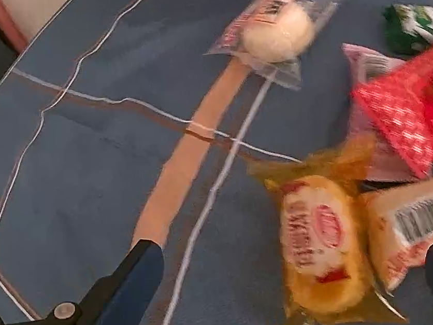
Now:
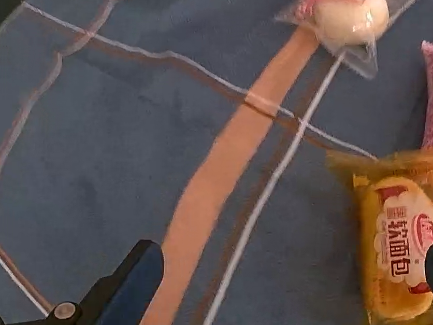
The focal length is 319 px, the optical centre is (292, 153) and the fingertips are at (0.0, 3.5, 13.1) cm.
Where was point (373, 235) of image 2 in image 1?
[282, 231]
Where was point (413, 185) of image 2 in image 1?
[322, 181]
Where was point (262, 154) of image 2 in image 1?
[202, 174]
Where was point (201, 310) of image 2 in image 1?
[160, 315]
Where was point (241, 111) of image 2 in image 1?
[185, 139]
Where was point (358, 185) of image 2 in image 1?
[271, 188]
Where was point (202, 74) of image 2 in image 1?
[152, 112]
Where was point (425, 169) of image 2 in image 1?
[334, 164]
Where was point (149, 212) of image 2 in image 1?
[115, 235]
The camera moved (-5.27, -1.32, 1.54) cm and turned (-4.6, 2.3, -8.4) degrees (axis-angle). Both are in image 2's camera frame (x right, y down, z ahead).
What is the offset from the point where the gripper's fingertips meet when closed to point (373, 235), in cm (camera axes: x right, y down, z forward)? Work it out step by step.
Same point in image 1: (282, 231)
Lens distortion: small
With the camera's turn undone = (282, 231) rotated by (4.6, -2.3, 8.4) degrees = (260, 201)
Disparity in x = 260 − 373 = -113 px
Pixels from centre = 260 − 292 = -32 px
Depth = (focal length × move right − pixels from centre × move ahead) / disparity = (319 × (-5.27) − (-32) × 1.54) / (-113) = (-1681.13 − (-49.28)) / (-113) = -1631.85 / (-113) = 14.4 cm
Right of the camera ≈ 3.8 cm
Down from the camera ≈ 3.9 cm
Offset = (right, down, depth) − fingertips = (3.8, 3.9, 14.4) − (0.0, 3.5, 13.1) = (3.8, 0.4, 1.3) cm
Between the fingers? maybe
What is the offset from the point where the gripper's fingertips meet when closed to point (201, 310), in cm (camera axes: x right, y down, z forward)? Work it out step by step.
Same point in image 1: (160, 315)
Lens distortion: too large to triangulate
Depth by eye ≈ 15.6 cm
Right of the camera ≈ -5.0 cm
Down from the camera ≈ 8.7 cm
Offset = (right, down, depth) − fingertips = (-5.0, 8.7, 15.6) − (0.0, 3.5, 13.1) = (-5.0, 5.2, 2.5) cm
Between the fingers? no
